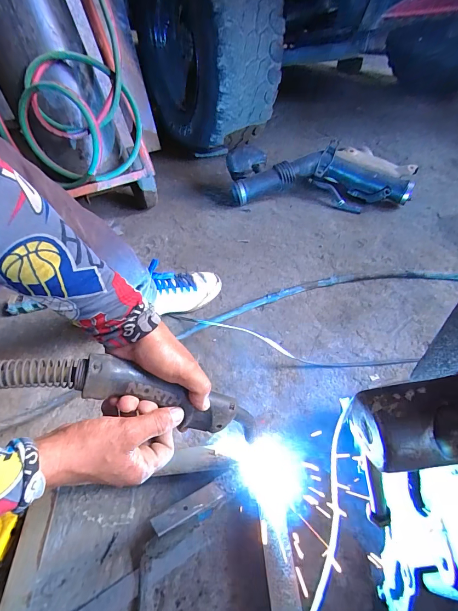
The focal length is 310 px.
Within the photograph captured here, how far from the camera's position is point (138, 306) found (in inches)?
12.03

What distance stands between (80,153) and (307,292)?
2.104 feet

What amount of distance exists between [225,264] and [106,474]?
2.053ft

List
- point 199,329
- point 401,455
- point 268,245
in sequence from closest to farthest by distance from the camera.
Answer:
point 401,455 → point 199,329 → point 268,245

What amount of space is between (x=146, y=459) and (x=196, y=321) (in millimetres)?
402

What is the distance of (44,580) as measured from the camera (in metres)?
0.422

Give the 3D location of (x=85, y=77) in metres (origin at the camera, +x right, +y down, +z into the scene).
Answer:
(-0.340, -0.539, 0.734)

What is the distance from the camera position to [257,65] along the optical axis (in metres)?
0.908

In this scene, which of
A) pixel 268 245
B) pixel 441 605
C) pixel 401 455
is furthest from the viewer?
pixel 268 245

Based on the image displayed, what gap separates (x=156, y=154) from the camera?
1.401 metres

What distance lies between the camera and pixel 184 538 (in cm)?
44.8

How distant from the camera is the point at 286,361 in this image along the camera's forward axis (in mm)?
638

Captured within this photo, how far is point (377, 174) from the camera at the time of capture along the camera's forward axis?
39.09 inches

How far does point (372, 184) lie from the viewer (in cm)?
99.3

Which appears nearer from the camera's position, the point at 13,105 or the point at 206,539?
the point at 206,539

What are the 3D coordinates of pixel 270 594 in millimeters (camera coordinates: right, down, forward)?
(52, 356, 383)

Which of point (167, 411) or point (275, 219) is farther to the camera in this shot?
point (275, 219)

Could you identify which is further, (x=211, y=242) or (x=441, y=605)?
(x=211, y=242)

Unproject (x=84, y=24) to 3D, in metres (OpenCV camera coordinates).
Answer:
(-0.505, -0.983, 1.087)

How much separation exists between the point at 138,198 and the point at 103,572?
1.049m

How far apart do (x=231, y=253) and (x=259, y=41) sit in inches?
23.14

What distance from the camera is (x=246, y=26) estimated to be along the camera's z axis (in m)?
0.826

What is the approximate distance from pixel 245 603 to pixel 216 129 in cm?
121.1
